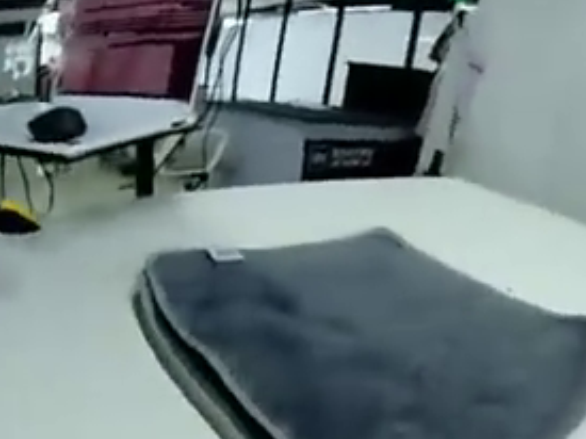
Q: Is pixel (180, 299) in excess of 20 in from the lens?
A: No
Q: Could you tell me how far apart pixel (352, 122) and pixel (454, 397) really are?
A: Straight line: 95.8 in.
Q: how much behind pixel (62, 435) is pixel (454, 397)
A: Estimated 1.6 in.
